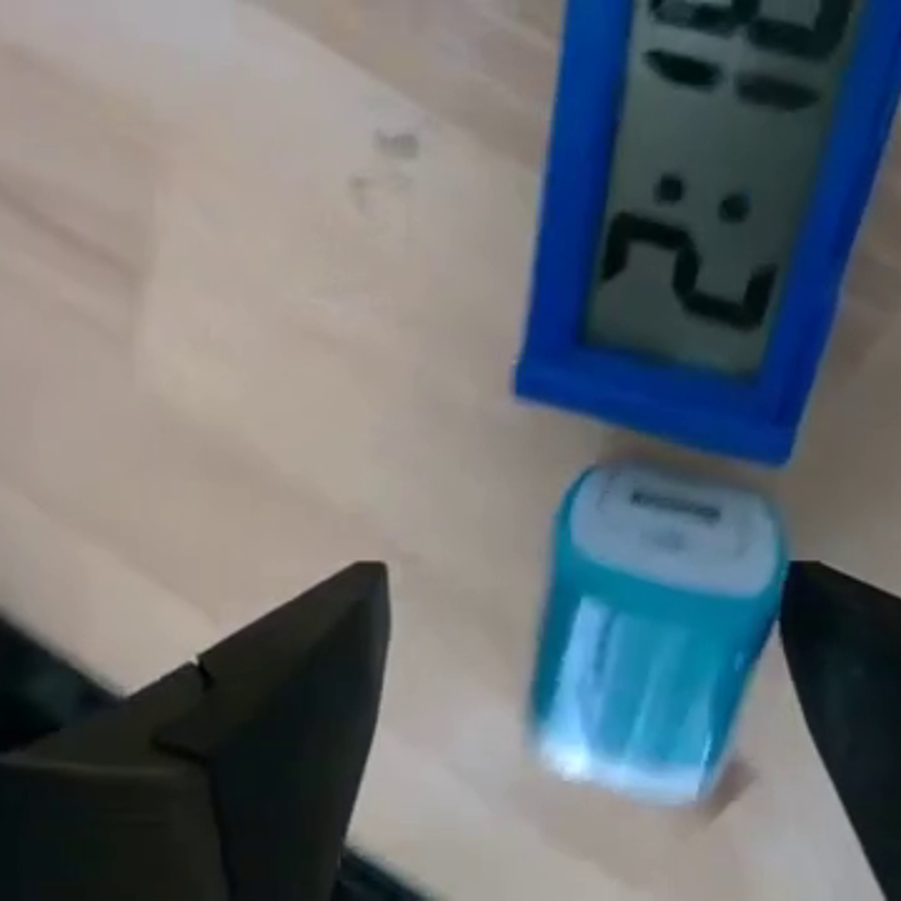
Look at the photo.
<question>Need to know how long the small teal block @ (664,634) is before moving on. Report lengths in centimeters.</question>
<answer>~4.4 cm</answer>
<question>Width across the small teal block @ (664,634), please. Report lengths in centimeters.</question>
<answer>~2.7 cm</answer>
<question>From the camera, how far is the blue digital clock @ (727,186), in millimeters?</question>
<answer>~88 mm</answer>
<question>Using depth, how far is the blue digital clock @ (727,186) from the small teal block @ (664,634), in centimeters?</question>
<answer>~5.3 cm</answer>
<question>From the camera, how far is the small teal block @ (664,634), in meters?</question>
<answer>~0.099 m</answer>
